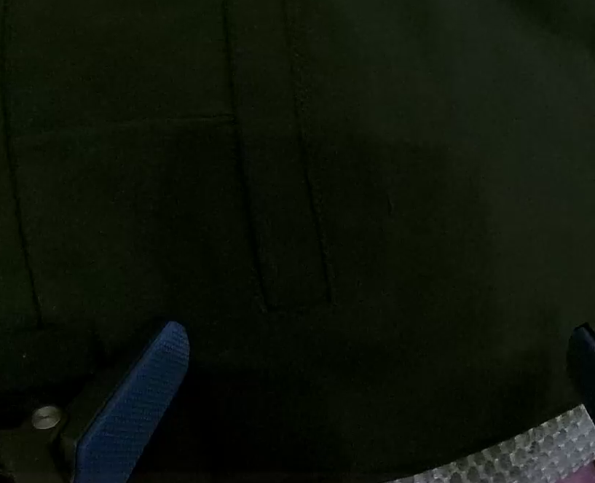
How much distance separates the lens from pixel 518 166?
0.135m

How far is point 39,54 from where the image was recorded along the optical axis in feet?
0.330

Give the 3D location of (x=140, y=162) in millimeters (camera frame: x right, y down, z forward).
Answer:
(-40, -18, 107)

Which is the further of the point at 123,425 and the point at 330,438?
the point at 330,438

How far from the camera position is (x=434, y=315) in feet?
0.402

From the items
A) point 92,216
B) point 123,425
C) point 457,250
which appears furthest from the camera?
point 457,250

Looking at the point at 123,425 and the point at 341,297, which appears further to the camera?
the point at 341,297

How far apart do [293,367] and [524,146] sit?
105mm

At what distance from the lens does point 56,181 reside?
101mm

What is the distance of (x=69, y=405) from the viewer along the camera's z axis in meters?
0.079

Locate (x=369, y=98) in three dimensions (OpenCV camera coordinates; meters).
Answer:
(0.020, -0.040, 0.122)

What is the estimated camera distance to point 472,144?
130 millimetres

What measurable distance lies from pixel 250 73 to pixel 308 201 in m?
0.037

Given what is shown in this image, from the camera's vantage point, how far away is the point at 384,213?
0.121m

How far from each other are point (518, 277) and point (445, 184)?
39 mm

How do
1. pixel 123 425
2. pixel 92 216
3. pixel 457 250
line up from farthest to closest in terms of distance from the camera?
pixel 457 250 → pixel 92 216 → pixel 123 425

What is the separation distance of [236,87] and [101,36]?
0.136ft

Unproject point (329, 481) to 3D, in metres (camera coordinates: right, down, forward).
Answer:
(0.006, 0.070, 0.117)

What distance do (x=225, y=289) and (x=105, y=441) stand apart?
0.049 metres

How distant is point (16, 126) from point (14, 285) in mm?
40

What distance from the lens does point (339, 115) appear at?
11.9 cm

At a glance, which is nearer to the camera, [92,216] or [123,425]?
[123,425]

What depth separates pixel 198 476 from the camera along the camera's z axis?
0.111 metres
